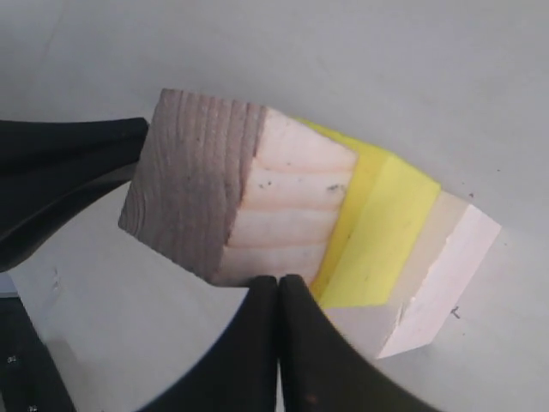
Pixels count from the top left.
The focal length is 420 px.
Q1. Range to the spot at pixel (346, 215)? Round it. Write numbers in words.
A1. Fourteen centimetres

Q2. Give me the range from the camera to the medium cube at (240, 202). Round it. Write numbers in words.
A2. Eleven centimetres

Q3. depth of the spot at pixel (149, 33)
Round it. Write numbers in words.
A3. Fifty centimetres

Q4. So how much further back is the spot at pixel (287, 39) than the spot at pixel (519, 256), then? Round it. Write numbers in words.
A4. Thirteen centimetres

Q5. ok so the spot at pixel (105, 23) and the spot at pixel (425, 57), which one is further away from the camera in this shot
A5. The spot at pixel (105, 23)

